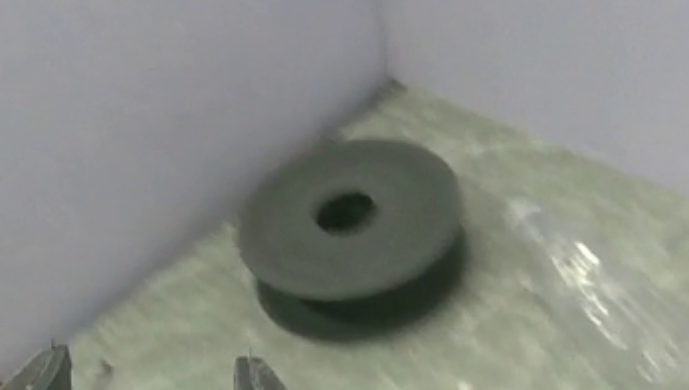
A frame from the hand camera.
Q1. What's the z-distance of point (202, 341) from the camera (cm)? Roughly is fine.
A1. 78

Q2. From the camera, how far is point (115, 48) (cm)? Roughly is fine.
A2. 76

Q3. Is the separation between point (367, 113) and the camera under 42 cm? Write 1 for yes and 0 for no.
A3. 0

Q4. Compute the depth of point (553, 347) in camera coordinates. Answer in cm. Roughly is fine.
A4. 71

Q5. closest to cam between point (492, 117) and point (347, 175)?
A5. point (347, 175)

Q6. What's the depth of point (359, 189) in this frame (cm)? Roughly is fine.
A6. 79

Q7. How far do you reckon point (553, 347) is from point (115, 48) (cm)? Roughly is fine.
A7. 45

